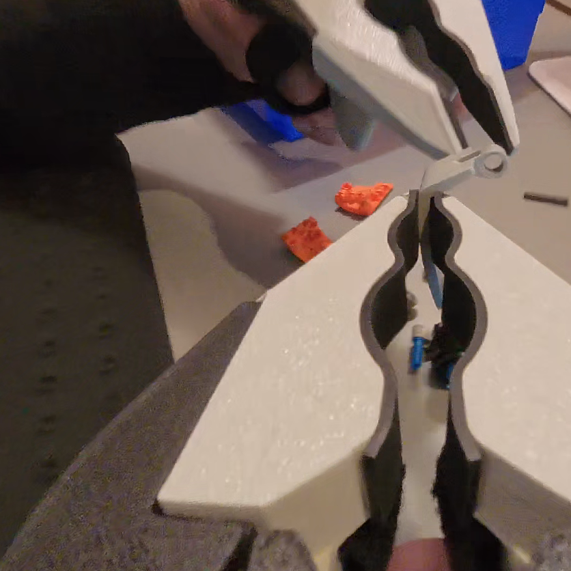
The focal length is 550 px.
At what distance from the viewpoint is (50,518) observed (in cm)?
7.2

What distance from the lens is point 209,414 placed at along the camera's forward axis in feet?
0.264

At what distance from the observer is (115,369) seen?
0.278 metres

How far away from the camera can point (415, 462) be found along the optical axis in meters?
0.242

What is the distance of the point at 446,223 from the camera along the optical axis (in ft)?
0.372

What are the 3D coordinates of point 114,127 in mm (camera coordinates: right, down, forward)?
(-97, -99, 369)

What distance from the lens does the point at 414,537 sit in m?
0.221

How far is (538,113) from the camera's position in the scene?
0.430 m

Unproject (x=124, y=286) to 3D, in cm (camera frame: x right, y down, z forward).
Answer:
(-7.7, -0.1, 31.9)

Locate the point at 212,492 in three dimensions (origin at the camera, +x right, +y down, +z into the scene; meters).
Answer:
(-0.007, 0.024, 0.071)

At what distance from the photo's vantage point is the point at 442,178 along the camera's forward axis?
13.2cm

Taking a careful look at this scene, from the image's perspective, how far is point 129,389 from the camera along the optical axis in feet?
0.880
